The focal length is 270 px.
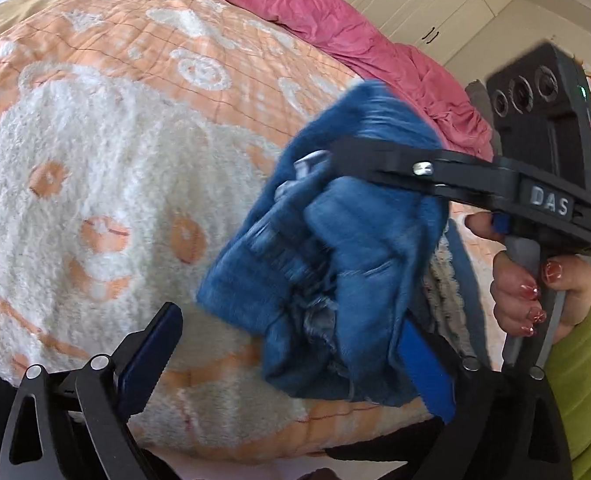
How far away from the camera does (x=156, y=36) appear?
0.677ft

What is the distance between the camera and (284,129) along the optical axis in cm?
24.8

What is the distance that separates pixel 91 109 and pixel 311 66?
461mm

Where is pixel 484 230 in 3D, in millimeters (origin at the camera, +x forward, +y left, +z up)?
(136, -117, 5)

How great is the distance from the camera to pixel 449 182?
0.090m

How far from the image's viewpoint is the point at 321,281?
0.399 feet

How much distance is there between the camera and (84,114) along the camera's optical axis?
0.373 ft

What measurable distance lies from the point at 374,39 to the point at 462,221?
67.3 centimetres

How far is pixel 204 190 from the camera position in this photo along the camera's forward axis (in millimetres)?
149

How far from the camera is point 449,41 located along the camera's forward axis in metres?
1.946

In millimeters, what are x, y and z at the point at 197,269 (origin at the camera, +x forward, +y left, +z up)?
(127, 48, -15)

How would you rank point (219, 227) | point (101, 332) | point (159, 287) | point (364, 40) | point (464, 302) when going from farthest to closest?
point (364, 40)
point (464, 302)
point (219, 227)
point (159, 287)
point (101, 332)

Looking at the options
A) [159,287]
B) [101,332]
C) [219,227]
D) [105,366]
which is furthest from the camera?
[219,227]

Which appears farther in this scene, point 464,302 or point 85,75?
point 464,302

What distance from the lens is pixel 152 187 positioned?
5.01 inches

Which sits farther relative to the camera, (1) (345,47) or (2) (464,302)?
(1) (345,47)

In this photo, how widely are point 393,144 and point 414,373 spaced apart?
90 millimetres

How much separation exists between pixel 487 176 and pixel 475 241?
0.561 metres

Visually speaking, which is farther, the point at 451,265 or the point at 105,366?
the point at 451,265

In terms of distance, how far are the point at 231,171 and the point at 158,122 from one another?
6.1cm

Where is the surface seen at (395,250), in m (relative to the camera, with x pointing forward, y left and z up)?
(0.103, -0.040, -0.004)

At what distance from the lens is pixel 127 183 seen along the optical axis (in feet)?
0.391

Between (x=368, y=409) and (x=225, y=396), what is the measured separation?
0.111 meters
